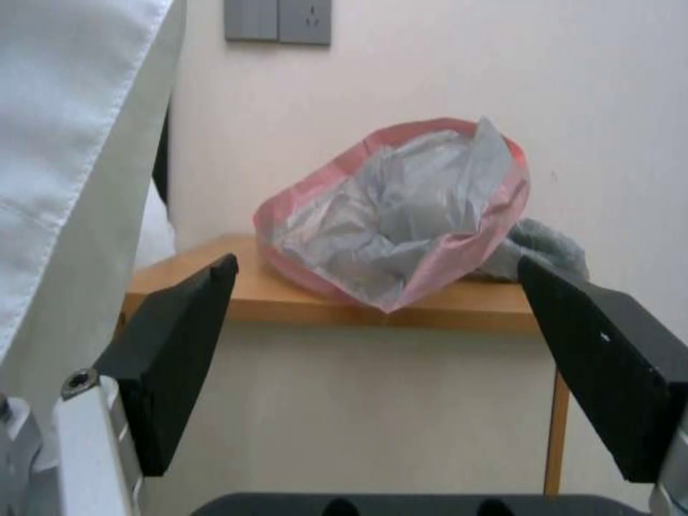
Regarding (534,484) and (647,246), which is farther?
(647,246)

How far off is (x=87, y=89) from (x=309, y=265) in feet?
0.66

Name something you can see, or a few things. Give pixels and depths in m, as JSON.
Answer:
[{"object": "bag", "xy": [390, 215], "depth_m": 0.292}]

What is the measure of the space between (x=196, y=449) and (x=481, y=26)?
59.6 cm

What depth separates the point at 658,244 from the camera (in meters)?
0.61

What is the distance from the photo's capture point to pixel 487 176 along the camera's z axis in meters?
0.25

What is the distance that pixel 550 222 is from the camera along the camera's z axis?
0.60m

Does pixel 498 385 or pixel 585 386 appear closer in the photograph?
pixel 585 386

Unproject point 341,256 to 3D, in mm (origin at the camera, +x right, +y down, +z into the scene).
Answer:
(-2, 0, 278)

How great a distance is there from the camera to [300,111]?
57.4cm

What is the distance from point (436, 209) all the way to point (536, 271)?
5.84 inches

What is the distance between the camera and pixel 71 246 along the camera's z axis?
102 mm

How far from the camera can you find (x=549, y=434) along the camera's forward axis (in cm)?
30.3

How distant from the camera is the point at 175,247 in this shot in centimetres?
58.9

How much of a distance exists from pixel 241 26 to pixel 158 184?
231 millimetres

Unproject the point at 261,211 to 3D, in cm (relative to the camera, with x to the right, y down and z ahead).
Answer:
(-9.7, -4.0, 40.8)

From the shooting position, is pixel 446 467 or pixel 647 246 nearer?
pixel 446 467

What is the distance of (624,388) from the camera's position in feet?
0.25
